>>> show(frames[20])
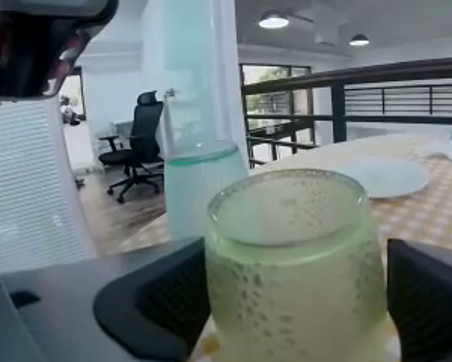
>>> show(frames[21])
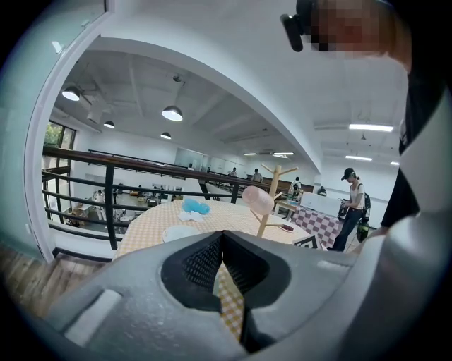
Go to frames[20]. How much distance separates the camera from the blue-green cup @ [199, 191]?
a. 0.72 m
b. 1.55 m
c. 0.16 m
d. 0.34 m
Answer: c. 0.16 m
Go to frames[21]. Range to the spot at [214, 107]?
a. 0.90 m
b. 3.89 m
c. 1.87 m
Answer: b. 3.89 m
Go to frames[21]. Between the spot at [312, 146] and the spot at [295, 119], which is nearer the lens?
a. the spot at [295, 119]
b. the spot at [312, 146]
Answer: a. the spot at [295, 119]
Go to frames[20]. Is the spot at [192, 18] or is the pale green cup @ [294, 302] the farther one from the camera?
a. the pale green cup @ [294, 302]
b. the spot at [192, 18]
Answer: b. the spot at [192, 18]
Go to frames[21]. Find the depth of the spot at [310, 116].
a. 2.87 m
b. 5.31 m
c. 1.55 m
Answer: a. 2.87 m
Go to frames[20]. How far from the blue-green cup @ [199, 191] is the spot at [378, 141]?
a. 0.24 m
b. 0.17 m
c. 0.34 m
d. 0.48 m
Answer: d. 0.48 m
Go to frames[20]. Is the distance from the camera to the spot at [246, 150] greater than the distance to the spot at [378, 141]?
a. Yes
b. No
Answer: a. Yes
